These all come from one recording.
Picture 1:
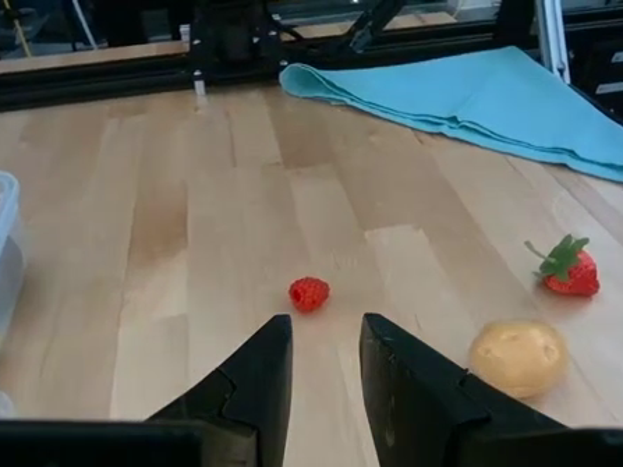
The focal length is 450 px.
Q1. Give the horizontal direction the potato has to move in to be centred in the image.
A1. Left.

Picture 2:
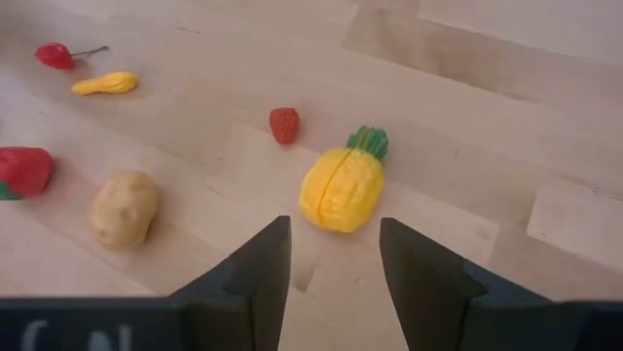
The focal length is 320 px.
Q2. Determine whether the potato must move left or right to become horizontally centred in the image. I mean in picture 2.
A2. Right.

